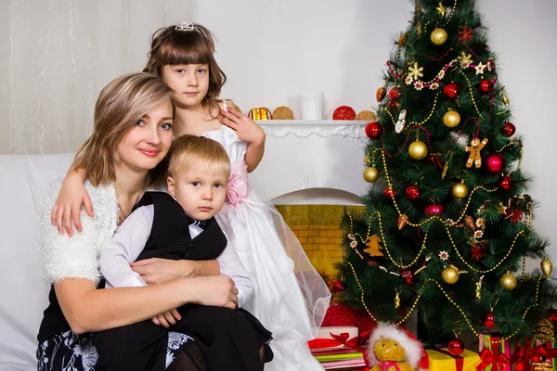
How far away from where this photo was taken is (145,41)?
134 inches

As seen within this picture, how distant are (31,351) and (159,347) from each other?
2.08ft

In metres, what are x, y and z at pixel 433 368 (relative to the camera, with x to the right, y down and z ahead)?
(0.73, 0.86, 2.74)

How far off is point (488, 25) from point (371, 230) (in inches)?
69.6

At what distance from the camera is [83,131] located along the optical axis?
329 cm

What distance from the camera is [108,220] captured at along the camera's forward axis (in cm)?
162

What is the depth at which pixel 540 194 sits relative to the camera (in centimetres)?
380

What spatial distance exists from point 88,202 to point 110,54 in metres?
1.96

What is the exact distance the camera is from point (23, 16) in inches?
126

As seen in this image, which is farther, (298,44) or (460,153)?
(298,44)

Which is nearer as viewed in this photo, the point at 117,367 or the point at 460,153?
the point at 117,367

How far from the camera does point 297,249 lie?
2.30 metres

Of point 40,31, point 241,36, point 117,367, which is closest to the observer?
point 117,367

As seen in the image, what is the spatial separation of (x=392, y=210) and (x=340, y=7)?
1.77 meters

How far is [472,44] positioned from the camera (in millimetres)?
2674

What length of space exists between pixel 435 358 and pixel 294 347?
3.69ft

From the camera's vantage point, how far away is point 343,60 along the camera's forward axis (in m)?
3.99

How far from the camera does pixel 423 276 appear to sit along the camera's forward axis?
2699 mm

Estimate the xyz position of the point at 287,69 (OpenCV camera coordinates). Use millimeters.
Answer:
(60, -790, 3979)

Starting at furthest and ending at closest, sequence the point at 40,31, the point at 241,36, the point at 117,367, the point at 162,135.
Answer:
the point at 241,36
the point at 40,31
the point at 162,135
the point at 117,367

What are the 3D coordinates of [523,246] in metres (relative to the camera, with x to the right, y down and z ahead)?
(1.11, 0.28, 2.65)

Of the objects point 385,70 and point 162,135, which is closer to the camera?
point 162,135

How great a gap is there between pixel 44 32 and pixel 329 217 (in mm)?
2142
